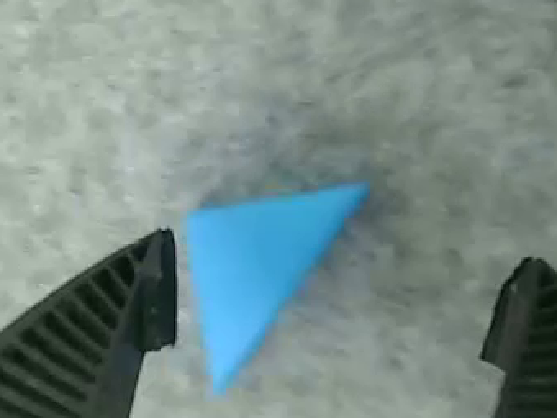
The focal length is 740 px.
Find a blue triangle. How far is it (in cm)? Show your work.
Position in the image: (259, 254)
Edges: (188, 216), (293, 291)
Size in pixels = sqrt((293 - 188)^2 + (291 - 216)^2) = 129 px
Real size: about 2.3 cm
Depth = focal length * real size / size in pixels = 740 * 2.3 / 129 = 13.2 cm
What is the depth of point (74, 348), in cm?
9.8
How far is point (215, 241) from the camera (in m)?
0.13
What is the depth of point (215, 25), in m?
0.15
